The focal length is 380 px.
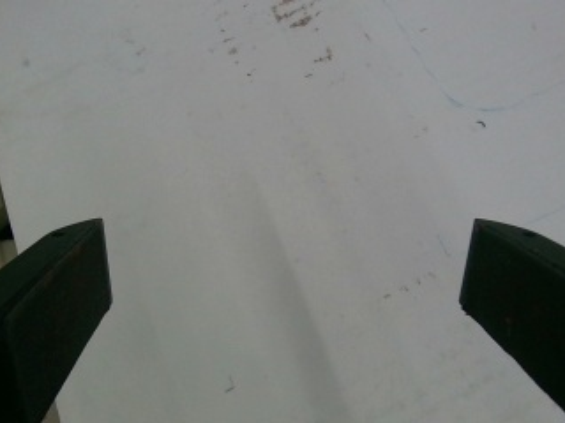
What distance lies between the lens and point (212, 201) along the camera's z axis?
0.802ft

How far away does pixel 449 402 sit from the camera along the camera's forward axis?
0.715ft

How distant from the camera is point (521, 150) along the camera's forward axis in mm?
258

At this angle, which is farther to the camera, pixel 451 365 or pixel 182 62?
pixel 182 62

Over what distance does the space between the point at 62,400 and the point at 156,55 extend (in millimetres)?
236

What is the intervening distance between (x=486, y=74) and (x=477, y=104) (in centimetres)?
2.5

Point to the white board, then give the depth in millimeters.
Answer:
[299, 133], 259 millimeters

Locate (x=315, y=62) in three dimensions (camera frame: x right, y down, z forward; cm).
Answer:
(2.2, -10.6, 27.4)

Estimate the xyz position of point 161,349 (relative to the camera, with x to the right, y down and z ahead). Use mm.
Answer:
(-72, 82, 220)

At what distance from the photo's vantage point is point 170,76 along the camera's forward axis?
268mm

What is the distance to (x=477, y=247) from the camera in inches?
3.82

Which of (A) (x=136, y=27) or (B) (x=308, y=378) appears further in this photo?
(A) (x=136, y=27)

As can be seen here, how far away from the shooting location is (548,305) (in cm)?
7.8

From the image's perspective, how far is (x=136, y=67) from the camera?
0.27 meters

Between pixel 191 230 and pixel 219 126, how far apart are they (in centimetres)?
7.4

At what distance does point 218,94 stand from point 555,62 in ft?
0.76

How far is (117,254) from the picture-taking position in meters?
0.23
